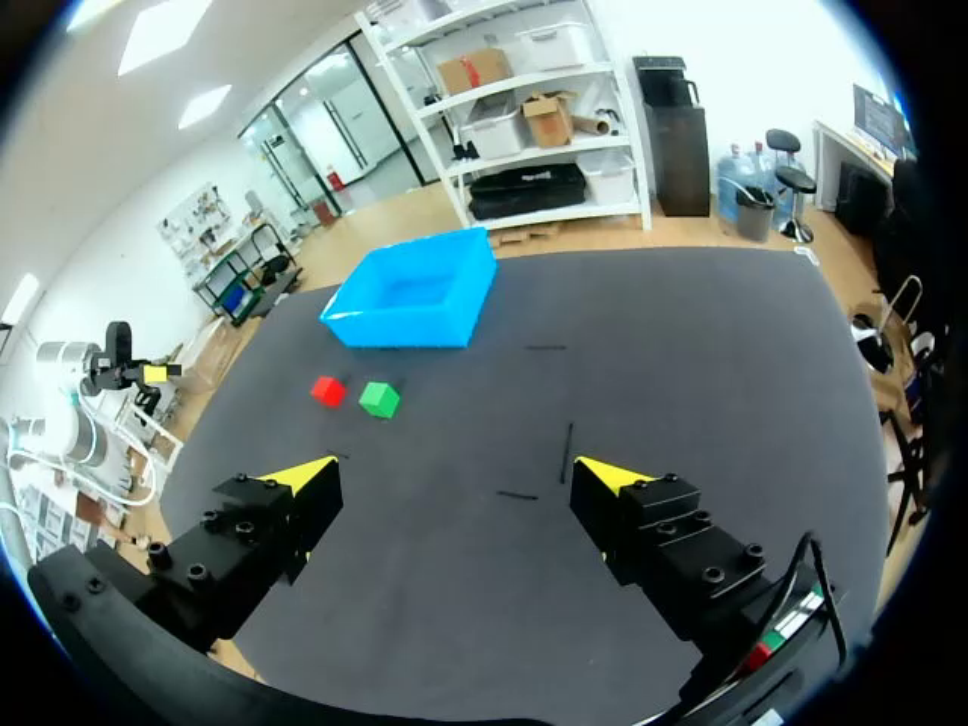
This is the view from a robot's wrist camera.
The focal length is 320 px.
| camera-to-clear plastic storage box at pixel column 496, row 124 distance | 1.290 meters |
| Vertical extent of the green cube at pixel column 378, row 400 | 0.029 meters |
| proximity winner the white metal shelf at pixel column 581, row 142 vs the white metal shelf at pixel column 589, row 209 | The white metal shelf at pixel column 581, row 142 |
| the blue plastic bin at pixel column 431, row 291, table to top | 0.074 meters |
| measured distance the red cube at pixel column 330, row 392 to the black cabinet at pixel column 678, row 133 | 1.892 meters |
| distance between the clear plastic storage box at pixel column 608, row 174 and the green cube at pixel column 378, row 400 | 1.666 meters |
